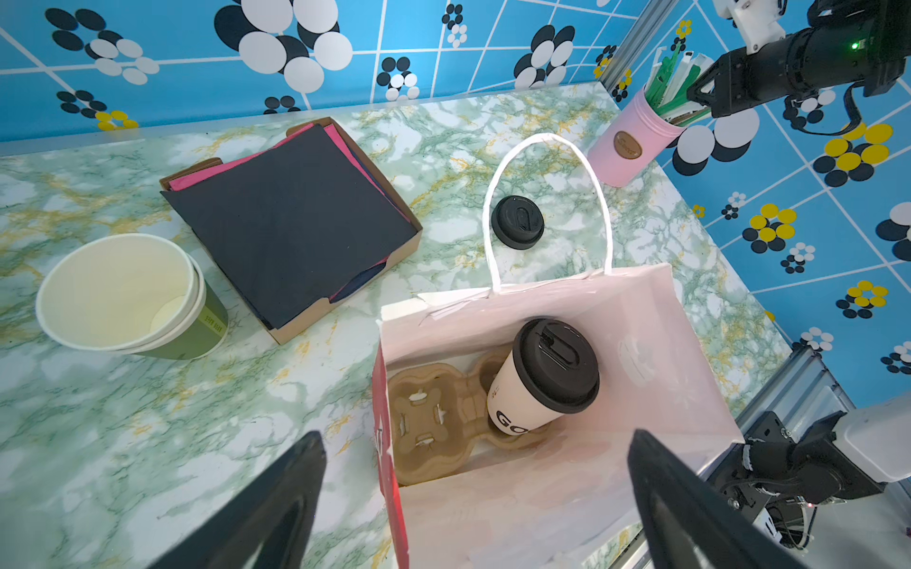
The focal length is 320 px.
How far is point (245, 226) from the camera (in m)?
0.34
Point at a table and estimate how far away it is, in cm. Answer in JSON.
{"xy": [147, 443], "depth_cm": 26.9}
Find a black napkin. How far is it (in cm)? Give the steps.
Pixel: (290, 217)
Opposite edges: (220, 267), (351, 164)
Size in the image = sqrt((351 - 220)^2 + (267 - 164)^2) = 167 px
Actual size: about 18.1 cm
Distance = focal length * actual size / size in the image = 320 * 18.1 / 167 = 34.7 cm
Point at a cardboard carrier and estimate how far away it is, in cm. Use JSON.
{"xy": [428, 423], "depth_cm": 32.5}
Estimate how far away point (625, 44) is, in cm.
73.2
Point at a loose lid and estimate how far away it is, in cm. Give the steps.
Pixel: (517, 222)
Opposite edges: (505, 244), (530, 199)
Size in the image = sqrt((530 - 505)^2 + (244 - 199)^2) = 51 px
Actual size: about 7.4 cm
Distance = focal length * actual size / size in the image = 320 * 7.4 / 51 = 46.4 cm
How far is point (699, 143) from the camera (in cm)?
67.4
